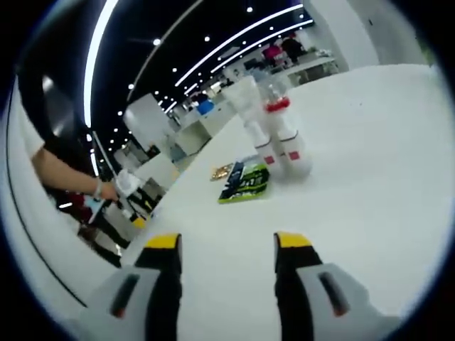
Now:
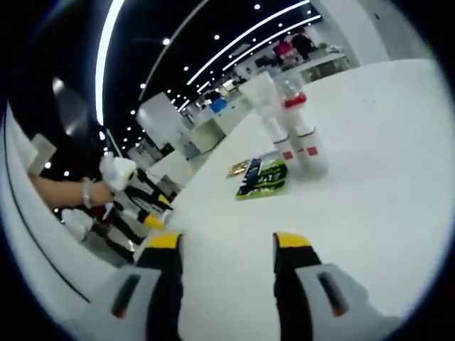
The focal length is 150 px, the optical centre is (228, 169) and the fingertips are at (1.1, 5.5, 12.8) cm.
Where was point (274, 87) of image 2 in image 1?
[257, 91]
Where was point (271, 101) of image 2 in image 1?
[254, 105]
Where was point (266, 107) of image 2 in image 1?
[249, 111]
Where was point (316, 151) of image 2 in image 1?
[297, 156]
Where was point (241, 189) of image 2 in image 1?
[223, 193]
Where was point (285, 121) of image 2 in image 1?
[267, 125]
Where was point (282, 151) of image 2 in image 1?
[264, 156]
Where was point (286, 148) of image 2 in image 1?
[267, 153]
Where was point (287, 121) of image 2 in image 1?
[269, 125]
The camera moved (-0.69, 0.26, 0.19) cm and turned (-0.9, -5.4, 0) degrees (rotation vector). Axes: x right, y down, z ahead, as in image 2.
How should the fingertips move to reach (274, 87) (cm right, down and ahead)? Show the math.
Match in image 1: (257, 91)
Lens distortion: too large to triangulate
Depth: about 20.4 cm
Right of the camera: about 7.2 cm
Down from the camera: about -12.9 cm
From the fingertips = (right, down, depth) - fingertips = (7.2, -12.9, 20.4) - (1.1, 5.5, 12.8) = (6.1, -18.4, 7.6) cm
Between the fingers? no
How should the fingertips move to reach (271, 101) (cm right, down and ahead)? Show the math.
Match in image 1: (254, 105)
Lens distortion: small
With the camera's turn undone = (254, 105) rotated by (0.9, 5.4, 0) degrees = (269, 101)
Parallax in x = 269 - 271 = -2 px, too small to triangulate
Depth: about 21.8 cm
Right of the camera: about 6.9 cm
Down from the camera: about -11.1 cm
From the fingertips = (right, down, depth) - fingertips = (6.9, -11.1, 21.8) - (1.1, 5.5, 12.8) = (5.8, -16.6, 9.0) cm
Between the fingers? no
